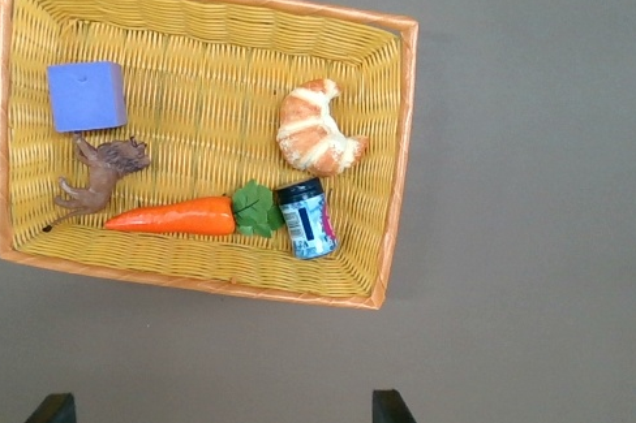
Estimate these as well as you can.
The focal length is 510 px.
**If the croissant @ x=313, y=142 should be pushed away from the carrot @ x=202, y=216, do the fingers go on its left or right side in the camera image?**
left

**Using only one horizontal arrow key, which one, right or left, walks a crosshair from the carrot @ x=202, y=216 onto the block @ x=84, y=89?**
left

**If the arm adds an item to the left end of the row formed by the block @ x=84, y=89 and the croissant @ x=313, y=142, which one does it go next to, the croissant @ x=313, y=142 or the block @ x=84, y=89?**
the block

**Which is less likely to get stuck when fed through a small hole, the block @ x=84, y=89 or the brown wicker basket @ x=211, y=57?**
the block

